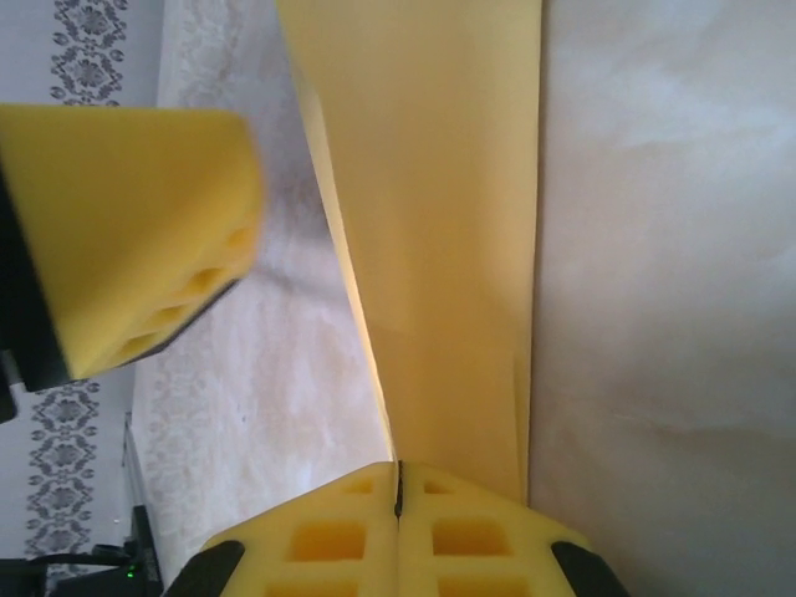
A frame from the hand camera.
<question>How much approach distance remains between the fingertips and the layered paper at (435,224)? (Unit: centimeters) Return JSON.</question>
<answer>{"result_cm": 2.7}</answer>
